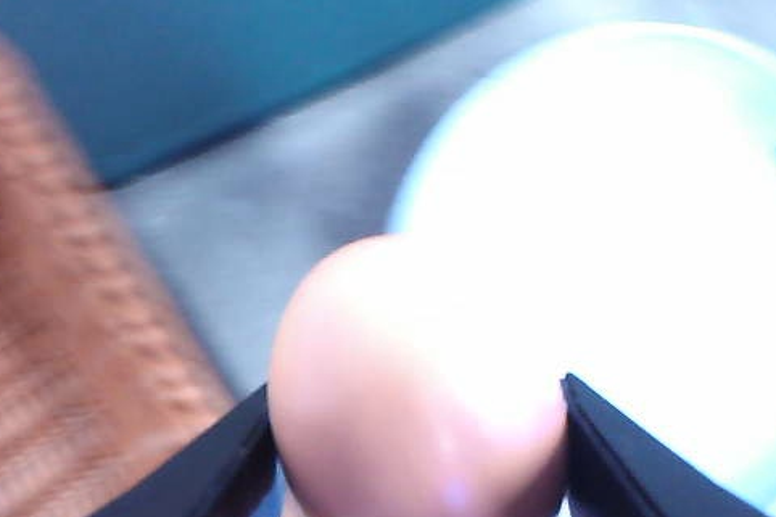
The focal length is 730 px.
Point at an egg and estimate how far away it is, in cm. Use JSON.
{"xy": [419, 413], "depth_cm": 9.0}
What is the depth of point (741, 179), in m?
0.299
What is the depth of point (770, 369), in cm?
30.1
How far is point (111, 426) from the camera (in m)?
0.273
